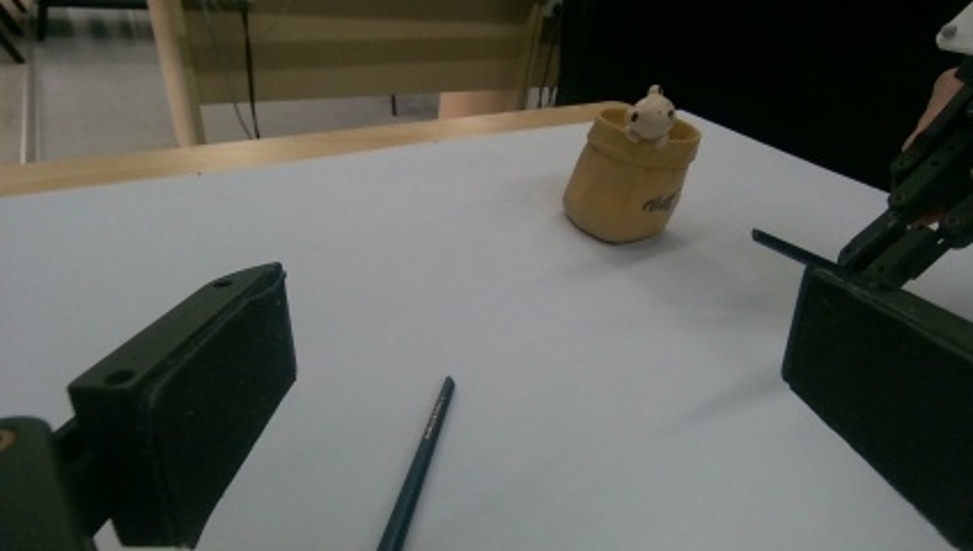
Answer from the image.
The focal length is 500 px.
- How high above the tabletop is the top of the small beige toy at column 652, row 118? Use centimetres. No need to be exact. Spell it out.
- ten centimetres
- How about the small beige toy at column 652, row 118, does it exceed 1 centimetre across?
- yes
